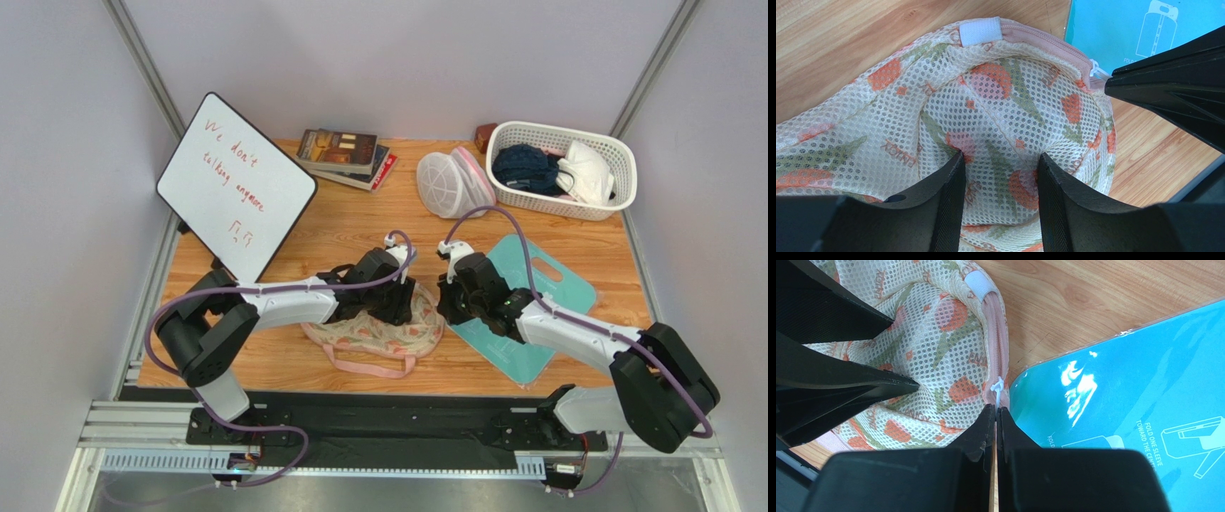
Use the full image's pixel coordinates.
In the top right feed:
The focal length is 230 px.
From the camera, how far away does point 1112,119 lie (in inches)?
6.56

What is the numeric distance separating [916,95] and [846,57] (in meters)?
0.04

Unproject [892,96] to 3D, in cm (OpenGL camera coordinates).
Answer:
(-6.2, 1.8, -12.8)

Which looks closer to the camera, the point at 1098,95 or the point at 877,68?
the point at 877,68

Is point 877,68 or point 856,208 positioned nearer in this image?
point 856,208

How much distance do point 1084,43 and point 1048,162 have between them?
0.10 meters

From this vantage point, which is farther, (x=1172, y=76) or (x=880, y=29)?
(x=880, y=29)

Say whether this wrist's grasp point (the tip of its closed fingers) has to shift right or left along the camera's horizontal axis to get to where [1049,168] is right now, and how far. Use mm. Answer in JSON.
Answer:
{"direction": "right", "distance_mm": 23}

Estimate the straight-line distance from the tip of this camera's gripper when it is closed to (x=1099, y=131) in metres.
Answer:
0.07

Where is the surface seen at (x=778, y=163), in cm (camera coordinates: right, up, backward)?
(-11.4, -1.8, -11.4)

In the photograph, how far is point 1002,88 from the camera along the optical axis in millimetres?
132

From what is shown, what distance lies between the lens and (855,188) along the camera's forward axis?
124mm

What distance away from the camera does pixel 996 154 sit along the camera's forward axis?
132 mm

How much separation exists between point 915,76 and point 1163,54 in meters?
0.13

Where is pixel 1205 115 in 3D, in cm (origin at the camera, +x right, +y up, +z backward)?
(10.3, 0.6, -11.5)

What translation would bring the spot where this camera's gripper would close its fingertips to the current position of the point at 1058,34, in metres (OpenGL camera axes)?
(0.040, 0.087, -0.014)

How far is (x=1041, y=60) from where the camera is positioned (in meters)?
0.14

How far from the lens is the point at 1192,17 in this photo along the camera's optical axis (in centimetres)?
19.4

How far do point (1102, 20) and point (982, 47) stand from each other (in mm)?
103

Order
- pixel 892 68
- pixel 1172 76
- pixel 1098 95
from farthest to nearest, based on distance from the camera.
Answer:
pixel 1098 95 > pixel 892 68 > pixel 1172 76

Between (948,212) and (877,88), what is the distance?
83 millimetres

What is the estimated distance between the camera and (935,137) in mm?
136

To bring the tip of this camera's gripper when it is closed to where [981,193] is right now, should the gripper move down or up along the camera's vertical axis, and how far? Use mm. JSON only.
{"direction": "down", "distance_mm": 20}

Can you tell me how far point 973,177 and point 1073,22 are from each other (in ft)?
0.42

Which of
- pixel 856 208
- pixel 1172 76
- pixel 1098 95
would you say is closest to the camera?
pixel 856 208

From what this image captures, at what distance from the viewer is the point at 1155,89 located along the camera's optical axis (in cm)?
11.3

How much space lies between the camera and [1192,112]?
11.8cm
